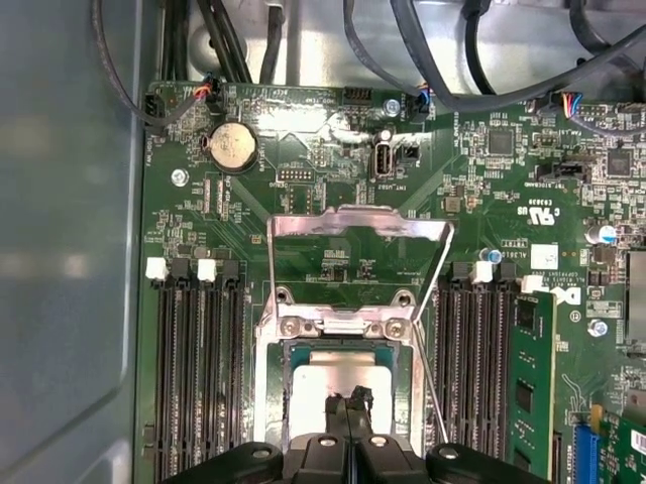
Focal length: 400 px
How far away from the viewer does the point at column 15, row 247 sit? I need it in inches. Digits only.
4.1
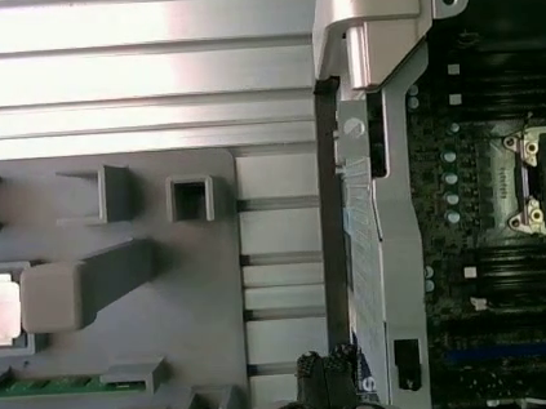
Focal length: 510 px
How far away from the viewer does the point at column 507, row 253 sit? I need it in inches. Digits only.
13.6
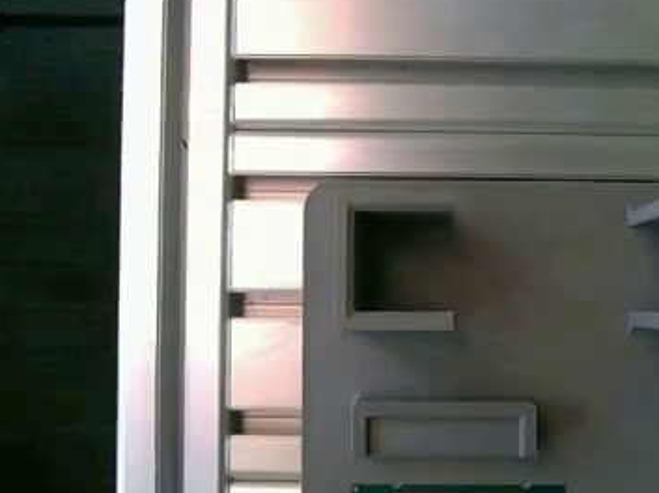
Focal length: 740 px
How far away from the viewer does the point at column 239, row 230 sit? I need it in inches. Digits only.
10.1
